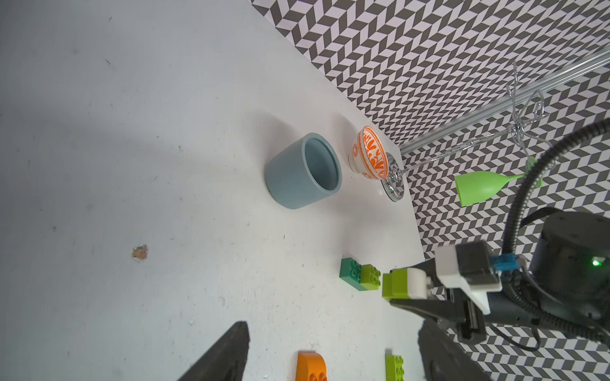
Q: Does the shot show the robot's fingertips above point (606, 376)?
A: yes
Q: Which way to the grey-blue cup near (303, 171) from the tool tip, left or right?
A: left
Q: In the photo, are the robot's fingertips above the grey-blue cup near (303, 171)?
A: no
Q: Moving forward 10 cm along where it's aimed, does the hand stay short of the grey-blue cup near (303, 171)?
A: yes
